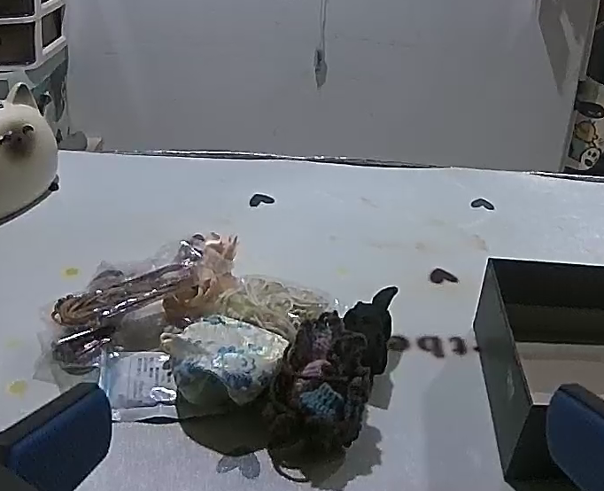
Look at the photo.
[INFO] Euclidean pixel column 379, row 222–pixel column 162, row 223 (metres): 0.230
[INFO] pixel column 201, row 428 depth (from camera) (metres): 0.445
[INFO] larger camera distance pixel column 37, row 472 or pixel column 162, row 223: pixel column 162, row 223
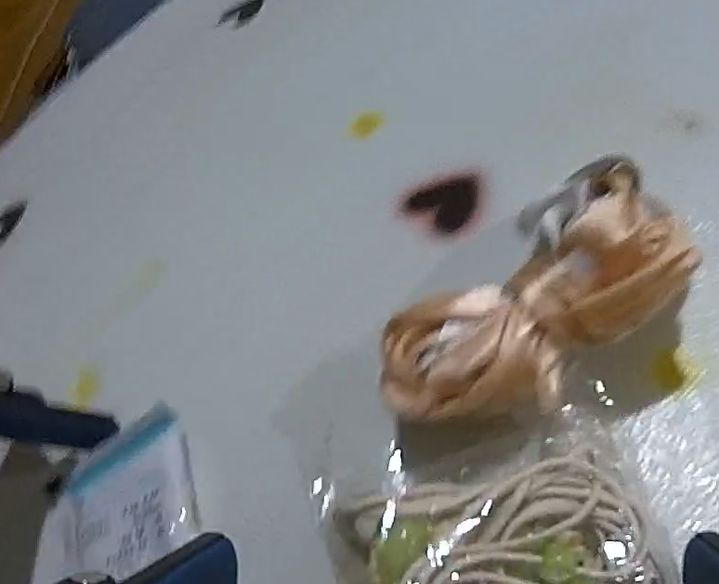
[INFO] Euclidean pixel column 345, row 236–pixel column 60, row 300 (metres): 0.148
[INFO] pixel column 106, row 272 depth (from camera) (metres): 0.302
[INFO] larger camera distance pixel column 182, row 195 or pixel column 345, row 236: pixel column 182, row 195
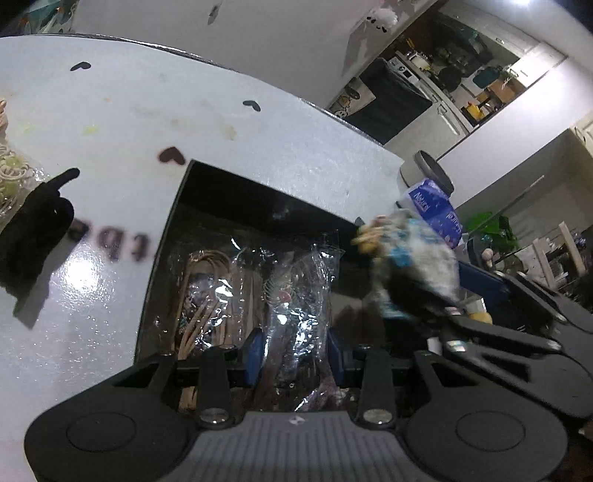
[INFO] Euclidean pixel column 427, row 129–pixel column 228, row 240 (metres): 2.201
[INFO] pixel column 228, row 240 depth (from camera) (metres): 0.196
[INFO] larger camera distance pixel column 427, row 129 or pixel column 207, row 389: pixel column 427, row 129
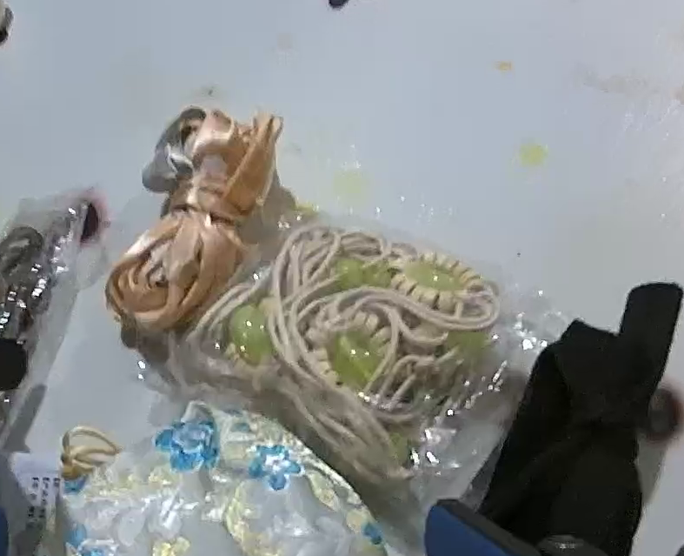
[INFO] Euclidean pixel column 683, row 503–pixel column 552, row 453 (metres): 0.062
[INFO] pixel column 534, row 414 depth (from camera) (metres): 0.169
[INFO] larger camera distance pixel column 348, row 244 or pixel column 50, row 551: pixel column 348, row 244
